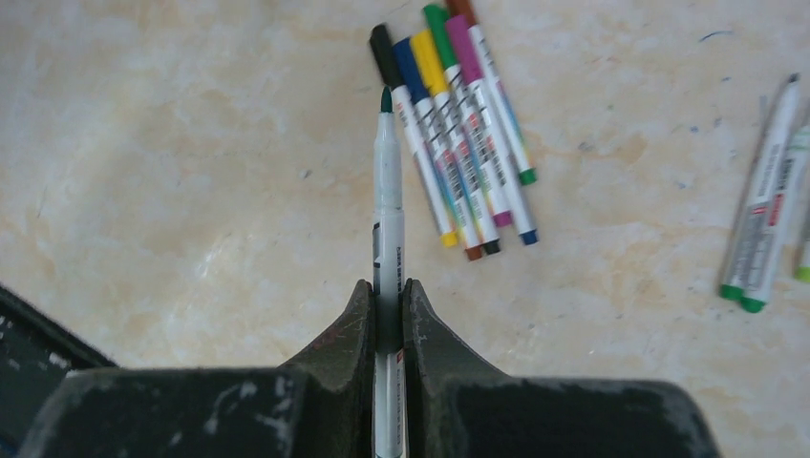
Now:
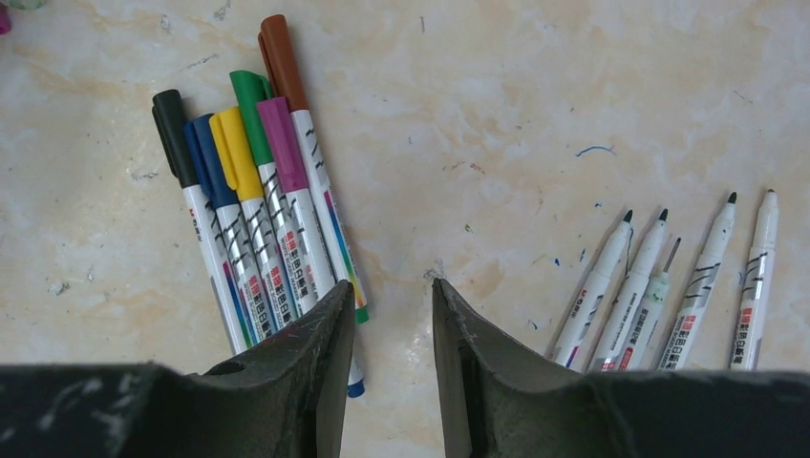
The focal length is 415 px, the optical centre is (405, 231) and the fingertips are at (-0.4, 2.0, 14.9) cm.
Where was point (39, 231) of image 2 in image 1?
[292, 134]
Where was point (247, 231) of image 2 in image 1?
[440, 117]
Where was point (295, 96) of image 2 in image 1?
[469, 18]
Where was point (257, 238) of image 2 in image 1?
[447, 121]
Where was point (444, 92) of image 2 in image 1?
[580, 5]
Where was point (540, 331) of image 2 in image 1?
[687, 189]
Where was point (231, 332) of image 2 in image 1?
[431, 195]
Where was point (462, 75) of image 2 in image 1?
out of view
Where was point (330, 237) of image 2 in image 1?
[503, 115]
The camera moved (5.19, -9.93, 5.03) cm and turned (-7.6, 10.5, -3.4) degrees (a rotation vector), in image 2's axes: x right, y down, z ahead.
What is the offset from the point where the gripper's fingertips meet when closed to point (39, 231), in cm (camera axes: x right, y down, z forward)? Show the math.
In image 1: (292, 134)
Lens distortion: small
Without the rotation = (292, 134) rotated by (7.6, -10.5, 3.4) degrees = (206, 54)
Parallax in y = 54 − 231 = -177 px
Pixels from centre = 54 − 231 = -177 px
Depth = (focal length × move down − pixels from centre × move ahead) ÷ parallax = (415 × (-9.93) − (-177) × 5.03) ÷ (-177) = (-4120.95 − (-890.31)) ÷ (-177) = -3230.64 ÷ (-177) = 18.3 cm
Right of the camera ≈ -16.4 cm
Down from the camera ≈ 0.0 cm
From the fingertips = (right, down, depth) − fingertips = (-16.4, 0.0, 18.3) − (-0.4, 2.0, 14.9) = (-16.0, -2.0, 3.4) cm
Is that point where the fingertips would close? no
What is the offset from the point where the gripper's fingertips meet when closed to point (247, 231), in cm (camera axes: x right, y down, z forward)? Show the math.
In image 1: (440, 117)
Lens distortion: small
Without the rotation = (440, 117) rotated by (7.6, -10.5, 3.4) degrees = (372, 55)
Parallax in y = 55 − 231 = -176 px
Pixels from centre = 55 − 231 = -176 px
Depth = (focal length × move down − pixels from centre × move ahead) ÷ parallax = (415 × (-9.93) − (-176) × 5.03) ÷ (-176) = (-4120.95 − (-885.28)) ÷ (-176) = -3235.67 ÷ (-176) = 18.4 cm
Right of the camera = (x − centre x) × depth ÷ focal length = (247 − 405) × 18.4 ÷ 415 = -7.0 cm
Down from the camera = (y − centre y) × depth ÷ focal length = (231 − 231) × 18.4 ÷ 415 = 0.0 cm
From the fingertips = (right, down, depth) − fingertips = (-7.0, 0.0, 18.4) − (-0.4, 2.0, 14.9) = (-6.6, -2.0, 3.5) cm
Is that point where the fingertips would close? no
